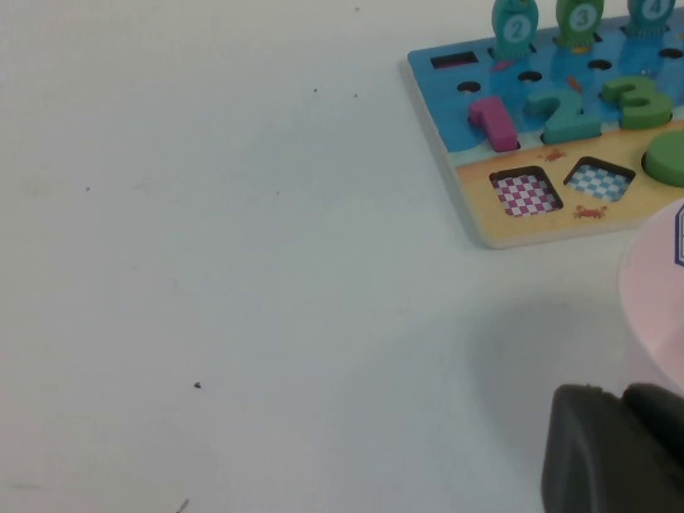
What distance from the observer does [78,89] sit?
516 millimetres

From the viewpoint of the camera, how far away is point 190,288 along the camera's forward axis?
0.362 metres

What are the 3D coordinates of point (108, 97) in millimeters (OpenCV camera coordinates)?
(-153, -105, 506)

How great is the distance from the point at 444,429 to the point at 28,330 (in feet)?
0.646

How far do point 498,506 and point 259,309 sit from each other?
13.9 cm

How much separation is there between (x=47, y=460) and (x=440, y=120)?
27.4 cm

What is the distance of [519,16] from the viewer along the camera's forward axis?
466mm

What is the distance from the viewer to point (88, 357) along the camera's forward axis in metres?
0.334

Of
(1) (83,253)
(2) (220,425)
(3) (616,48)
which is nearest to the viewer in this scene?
(2) (220,425)

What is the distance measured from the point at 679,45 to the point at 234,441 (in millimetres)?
360

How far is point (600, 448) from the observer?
0.313 feet

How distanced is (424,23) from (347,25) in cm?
5.5

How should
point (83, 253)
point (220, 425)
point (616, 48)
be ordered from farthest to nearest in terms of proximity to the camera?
point (616, 48)
point (83, 253)
point (220, 425)

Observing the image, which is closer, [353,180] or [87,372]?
[87,372]

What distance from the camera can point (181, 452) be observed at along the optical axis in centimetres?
29.1

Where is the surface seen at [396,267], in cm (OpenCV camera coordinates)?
(2.6, 0.5, 36.0)

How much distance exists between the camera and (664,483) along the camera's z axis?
0.289ft

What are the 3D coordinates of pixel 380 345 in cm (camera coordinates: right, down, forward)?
(1.6, 3.8, 32.3)

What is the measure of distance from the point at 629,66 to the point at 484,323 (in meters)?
0.219

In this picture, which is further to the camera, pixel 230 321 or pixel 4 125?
pixel 4 125

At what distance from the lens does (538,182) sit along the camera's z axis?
0.389 m

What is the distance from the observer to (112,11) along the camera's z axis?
23.75 inches
